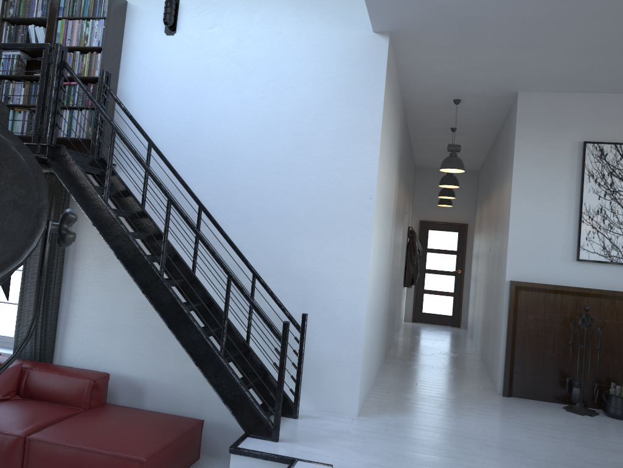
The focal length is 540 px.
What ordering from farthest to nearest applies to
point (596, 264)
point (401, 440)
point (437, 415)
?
point (596, 264)
point (437, 415)
point (401, 440)

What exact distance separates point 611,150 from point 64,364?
5.94 meters

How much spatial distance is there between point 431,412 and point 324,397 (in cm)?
103

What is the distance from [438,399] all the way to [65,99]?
463 centimetres

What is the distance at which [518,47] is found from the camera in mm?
4802

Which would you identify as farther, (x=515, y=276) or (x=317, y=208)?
(x=515, y=276)

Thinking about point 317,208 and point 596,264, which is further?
point 596,264

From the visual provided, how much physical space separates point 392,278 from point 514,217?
78.4 inches

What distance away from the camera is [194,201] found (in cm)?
467

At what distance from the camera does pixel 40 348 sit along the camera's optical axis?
5113 millimetres

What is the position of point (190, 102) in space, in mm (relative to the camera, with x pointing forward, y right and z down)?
(5094, -1147, -1040)

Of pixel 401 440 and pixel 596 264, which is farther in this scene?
pixel 596 264

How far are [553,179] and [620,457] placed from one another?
2821 mm

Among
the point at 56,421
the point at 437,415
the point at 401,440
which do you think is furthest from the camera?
the point at 437,415

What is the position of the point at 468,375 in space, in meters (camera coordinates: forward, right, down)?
(6.62, 1.93, 2.00)

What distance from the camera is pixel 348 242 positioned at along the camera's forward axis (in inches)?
183

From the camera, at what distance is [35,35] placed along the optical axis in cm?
525

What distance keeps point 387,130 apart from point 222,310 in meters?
2.27

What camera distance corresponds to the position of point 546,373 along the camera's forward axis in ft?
18.5

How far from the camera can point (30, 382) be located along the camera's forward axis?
4758mm

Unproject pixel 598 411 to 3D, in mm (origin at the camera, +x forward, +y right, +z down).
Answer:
(5434, 2898, 2006)

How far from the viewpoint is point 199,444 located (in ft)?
15.0

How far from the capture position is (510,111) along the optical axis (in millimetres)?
6551
